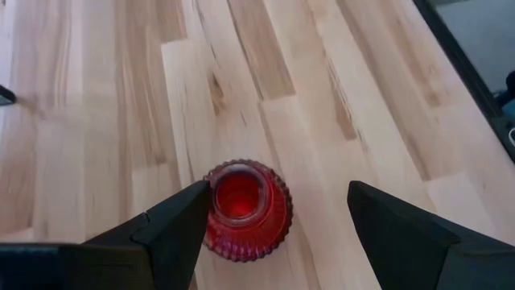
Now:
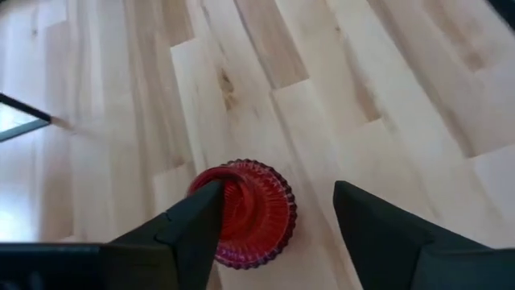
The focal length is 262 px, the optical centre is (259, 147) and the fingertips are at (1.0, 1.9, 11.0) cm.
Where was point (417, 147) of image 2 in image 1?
[385, 168]
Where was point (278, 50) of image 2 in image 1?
[268, 64]
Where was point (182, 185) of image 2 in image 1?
[163, 184]
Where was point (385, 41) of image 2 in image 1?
[364, 71]
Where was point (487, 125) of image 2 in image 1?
[440, 154]
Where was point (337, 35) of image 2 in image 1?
[323, 59]
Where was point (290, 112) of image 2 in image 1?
[276, 124]
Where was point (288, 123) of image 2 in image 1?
[273, 134]
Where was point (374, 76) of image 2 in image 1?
[352, 101]
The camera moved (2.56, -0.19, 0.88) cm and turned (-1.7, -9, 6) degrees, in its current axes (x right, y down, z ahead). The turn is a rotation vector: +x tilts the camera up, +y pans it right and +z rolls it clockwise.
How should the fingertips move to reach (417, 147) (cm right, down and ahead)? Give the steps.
In image 1: (385, 168)
Lens distortion: small
With the camera's turn undone = (385, 168) rotated by (1.7, 9, -6) degrees = (441, 145)
Shift in x = 441 - 417 = 24 px
Pixels from centre = 441 - 259 = 182 px
Depth = (focal length · move right - pixels from centre · move ahead) / shift = (262 · 2.56 - 182 · 0.88) / 24 = (670.72 - 160.16) / 24 = 510.56 / 24 = 21.3 cm
Right of the camera ≈ 13.0 cm
Down from the camera ≈ 0.1 cm
Offset = (right, down, depth) - fingertips = (13.0, 0.1, 21.3) - (1.0, 1.9, 11.0) = (12.0, -1.8, 10.3) cm
Between the fingers? no
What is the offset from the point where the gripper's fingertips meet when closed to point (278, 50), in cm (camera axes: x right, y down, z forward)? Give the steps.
In image 1: (268, 64)
Lens distortion: small
With the camera's turn undone = (268, 64) rotated by (1.7, 9, -6) degrees = (301, 51)
Shift in x = 301 - 278 = 23 px
Pixels from centre = 301 - 259 = 42 px
Depth = (focal length · move right - pixels from centre · move ahead) / shift = (262 · 2.56 - 42 · 0.88) / 23 = (670.72 - 36.96) / 23 = 633.76 / 23 = 27.6 cm
Right of the camera = (x - centre x) · depth / focal length = (278 - 259) · 27.6 / 262 = 2.0 cm
Down from the camera = (y - centre y) · depth / focal length = (50 - 147) · 27.6 / 262 = -10.2 cm
Offset = (right, down, depth) - fingertips = (2.0, -10.2, 27.6) - (1.0, 1.9, 11.0) = (1.0, -12.1, 16.6) cm
Between the fingers? no
